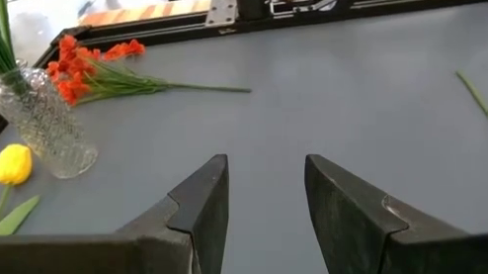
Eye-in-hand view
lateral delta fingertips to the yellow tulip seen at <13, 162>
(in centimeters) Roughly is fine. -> 26 centimeters left
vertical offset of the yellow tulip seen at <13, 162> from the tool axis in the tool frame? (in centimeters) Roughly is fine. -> 11 centimeters down
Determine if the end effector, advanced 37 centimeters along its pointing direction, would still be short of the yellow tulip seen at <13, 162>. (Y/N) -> N
